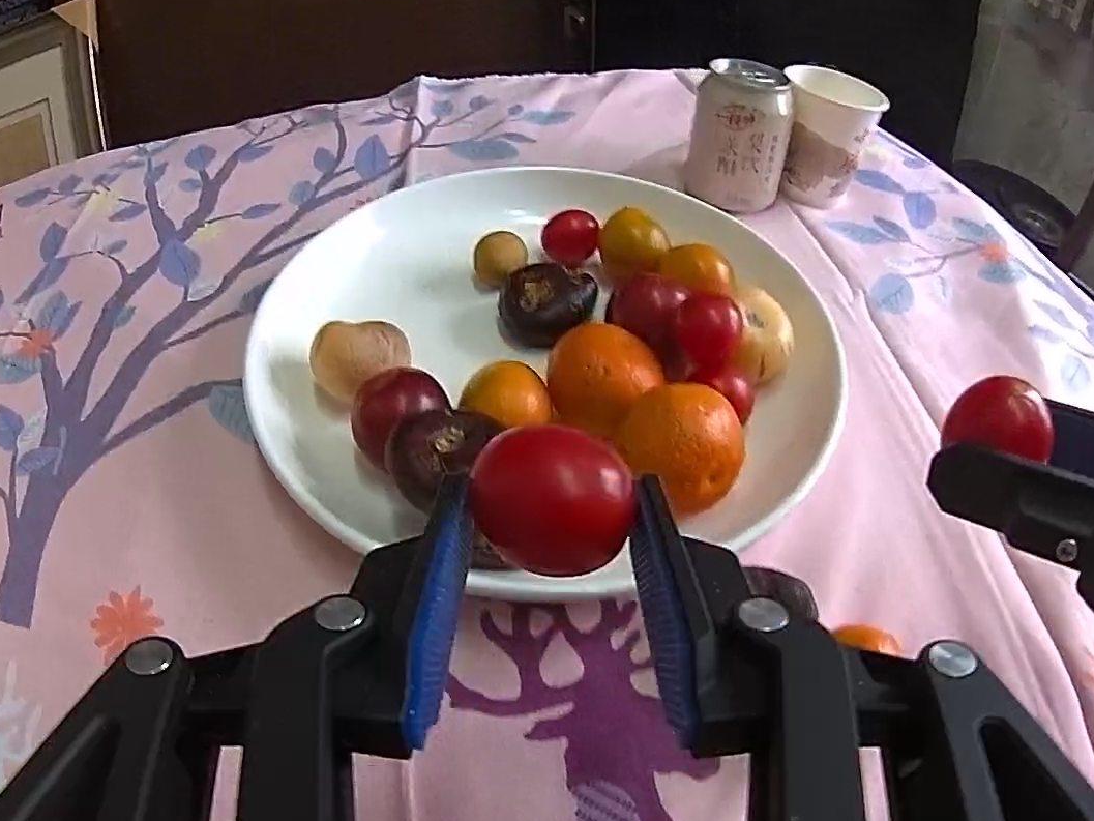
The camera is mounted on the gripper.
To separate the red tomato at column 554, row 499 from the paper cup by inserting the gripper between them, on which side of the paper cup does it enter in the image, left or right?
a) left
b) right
a

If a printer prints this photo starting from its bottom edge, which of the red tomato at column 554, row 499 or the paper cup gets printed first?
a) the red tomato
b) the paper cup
a

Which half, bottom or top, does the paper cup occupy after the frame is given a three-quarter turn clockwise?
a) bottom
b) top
b

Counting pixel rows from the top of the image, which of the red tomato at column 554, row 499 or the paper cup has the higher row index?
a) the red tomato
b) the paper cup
a

